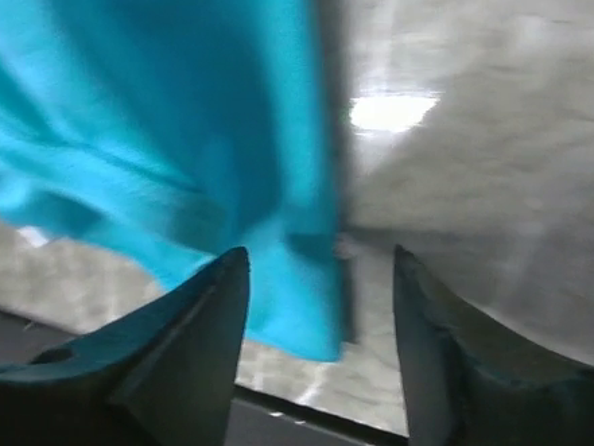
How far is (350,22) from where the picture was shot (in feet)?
0.422

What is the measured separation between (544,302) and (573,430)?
0.325 feet

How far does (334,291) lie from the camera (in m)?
0.164

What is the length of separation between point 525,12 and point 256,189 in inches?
3.34

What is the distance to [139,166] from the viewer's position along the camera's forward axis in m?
0.136

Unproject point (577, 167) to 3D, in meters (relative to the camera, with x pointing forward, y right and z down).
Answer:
(0.113, 0.063, -0.012)

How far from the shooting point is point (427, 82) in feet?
0.408

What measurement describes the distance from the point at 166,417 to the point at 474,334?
0.050 metres

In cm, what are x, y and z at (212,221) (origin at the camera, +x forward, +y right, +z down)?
(14.4, -2.3, 0.0)

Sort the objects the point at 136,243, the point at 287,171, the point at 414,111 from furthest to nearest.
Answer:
the point at 136,243, the point at 287,171, the point at 414,111

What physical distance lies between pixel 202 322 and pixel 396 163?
0.066m

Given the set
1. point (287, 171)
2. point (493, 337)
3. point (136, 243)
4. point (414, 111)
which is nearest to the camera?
point (493, 337)

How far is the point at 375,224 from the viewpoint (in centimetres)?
15.1

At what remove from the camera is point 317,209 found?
151 mm

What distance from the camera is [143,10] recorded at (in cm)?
12.5

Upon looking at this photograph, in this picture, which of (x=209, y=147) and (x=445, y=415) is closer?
(x=445, y=415)

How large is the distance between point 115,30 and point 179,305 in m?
0.064

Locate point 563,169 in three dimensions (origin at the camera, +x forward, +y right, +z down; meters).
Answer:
(0.115, 0.060, -0.012)

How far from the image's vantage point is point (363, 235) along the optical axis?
155 mm

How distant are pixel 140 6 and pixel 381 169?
0.072m

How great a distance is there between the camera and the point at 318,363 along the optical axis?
0.192 metres

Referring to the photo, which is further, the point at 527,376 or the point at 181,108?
the point at 181,108
